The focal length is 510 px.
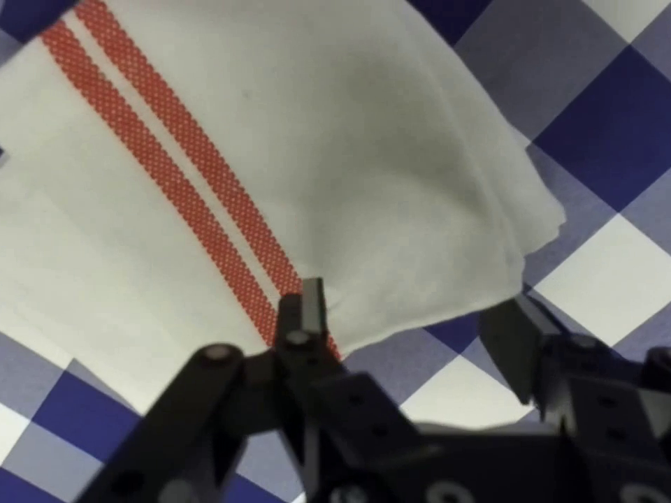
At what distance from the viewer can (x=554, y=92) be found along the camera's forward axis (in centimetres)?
18.1

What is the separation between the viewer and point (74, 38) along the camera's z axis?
0.154m

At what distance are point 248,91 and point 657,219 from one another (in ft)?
0.517

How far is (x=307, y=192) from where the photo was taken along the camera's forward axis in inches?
7.02

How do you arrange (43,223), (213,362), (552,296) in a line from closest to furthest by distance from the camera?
(213,362) < (43,223) < (552,296)

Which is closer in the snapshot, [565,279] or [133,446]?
[133,446]

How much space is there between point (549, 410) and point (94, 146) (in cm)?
16.0

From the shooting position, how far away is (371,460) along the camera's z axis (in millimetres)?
81

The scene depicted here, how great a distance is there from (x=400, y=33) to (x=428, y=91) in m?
0.019

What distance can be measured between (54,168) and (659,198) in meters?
0.219

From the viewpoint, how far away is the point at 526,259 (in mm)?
206

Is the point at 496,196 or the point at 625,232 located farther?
the point at 625,232

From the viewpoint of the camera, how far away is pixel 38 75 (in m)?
0.159

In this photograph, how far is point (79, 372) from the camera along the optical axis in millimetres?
235

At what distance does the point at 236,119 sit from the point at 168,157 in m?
0.027

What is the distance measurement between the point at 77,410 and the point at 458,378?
0.182 metres

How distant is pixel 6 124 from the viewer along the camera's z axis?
0.166 metres

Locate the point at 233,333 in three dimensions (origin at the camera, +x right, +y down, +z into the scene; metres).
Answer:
(-0.041, 0.033, 0.202)

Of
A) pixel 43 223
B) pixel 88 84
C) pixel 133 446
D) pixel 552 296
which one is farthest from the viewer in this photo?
pixel 552 296

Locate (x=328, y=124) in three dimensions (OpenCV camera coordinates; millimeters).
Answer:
(-3, -42, 168)

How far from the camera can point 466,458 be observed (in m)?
0.086

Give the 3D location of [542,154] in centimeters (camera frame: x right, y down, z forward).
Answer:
(7.5, -3.5, 19.0)

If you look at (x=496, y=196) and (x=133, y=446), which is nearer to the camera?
(x=133, y=446)
